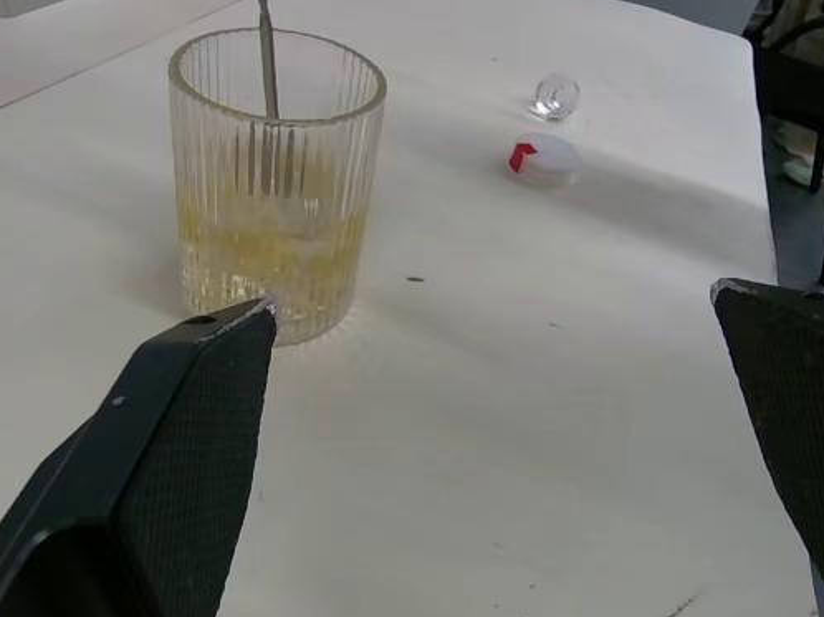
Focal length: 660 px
Check whether the width of the white cap at [545, 161] is under 20 millimeters. Yes or no? No.
Tell me the distance from the viewpoint to the white cap at [545, 161]. In millimetres, please. 374 millimeters.
